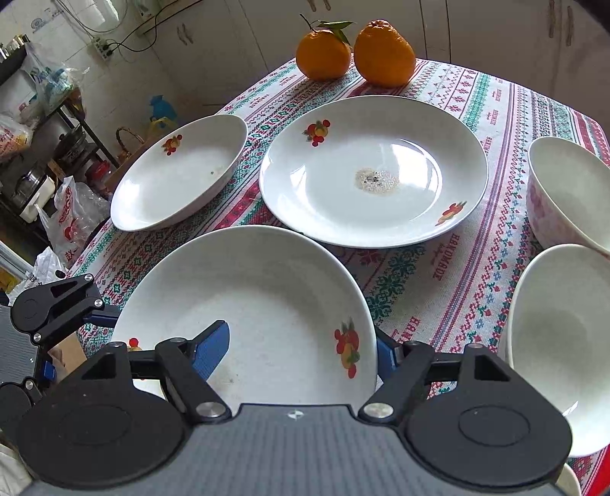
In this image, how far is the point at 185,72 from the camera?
135.7 cm

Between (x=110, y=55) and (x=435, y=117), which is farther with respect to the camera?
(x=110, y=55)

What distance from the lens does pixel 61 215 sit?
90.5 cm

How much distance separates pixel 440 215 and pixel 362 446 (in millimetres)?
174

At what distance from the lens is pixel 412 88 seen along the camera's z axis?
0.963 ft

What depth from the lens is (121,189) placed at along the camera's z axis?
29.2cm

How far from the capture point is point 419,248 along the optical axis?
184 mm

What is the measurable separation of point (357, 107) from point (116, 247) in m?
0.306

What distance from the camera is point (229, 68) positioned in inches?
48.02

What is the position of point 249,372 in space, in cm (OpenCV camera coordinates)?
(-2.6, 6.3, 15.2)

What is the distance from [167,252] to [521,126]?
406 millimetres

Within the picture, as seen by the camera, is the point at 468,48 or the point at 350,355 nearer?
the point at 350,355

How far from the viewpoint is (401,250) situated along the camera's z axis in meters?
0.187

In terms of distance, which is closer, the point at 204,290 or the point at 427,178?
the point at 204,290

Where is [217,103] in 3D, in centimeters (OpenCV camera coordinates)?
(-48.0, -97.9, 151.9)

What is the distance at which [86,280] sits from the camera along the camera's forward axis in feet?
0.625

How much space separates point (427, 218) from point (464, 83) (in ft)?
0.893

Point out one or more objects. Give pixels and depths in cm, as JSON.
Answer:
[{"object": "patterned counter", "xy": [438, 274], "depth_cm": 17.0}]
